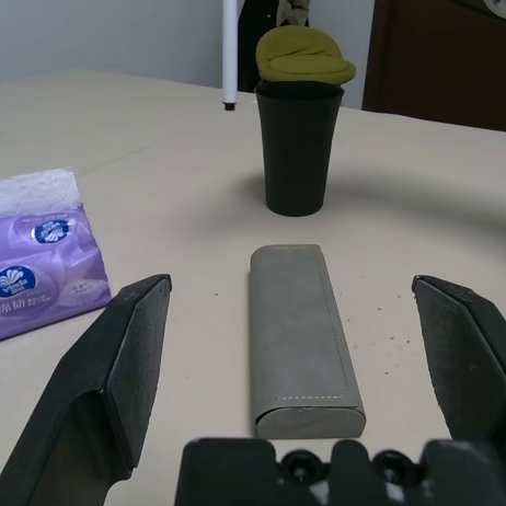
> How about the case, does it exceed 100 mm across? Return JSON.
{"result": false}
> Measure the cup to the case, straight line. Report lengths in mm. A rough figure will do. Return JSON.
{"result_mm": 198}
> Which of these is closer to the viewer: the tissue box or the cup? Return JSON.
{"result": "tissue box"}
